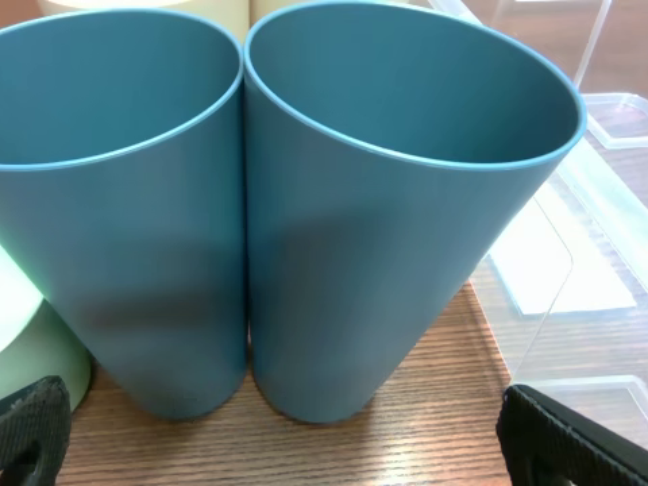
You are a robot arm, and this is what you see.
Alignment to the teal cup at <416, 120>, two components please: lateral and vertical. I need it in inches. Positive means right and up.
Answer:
(1.9, 1.6)
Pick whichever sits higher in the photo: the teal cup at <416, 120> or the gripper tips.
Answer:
the teal cup at <416, 120>
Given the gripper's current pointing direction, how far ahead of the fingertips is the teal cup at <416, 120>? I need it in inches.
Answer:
3.8
